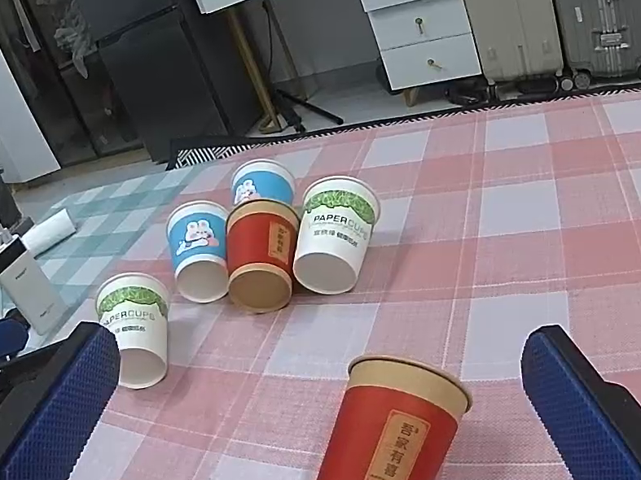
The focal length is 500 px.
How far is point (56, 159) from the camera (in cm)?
272.8
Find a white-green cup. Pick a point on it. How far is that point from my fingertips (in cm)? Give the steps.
Where the fingertips would meet: at (324, 332), depth: about 12.9 cm
White-green cup: at (340, 209), depth: about 42.1 cm
Forward = object depth - fingertip depth = 42.1 - 12.9 = 29.2 cm
Right of the fingertips: about 1.6 cm
Down from the fingertips: about -2.4 cm
Distance = sqrt(forward^2 + right^2 + down^2) = sqrt(29.2^2 + 1.6^2 + (-2.4)^2) = 29.3 cm
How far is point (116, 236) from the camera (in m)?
0.898
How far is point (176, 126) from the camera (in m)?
2.189
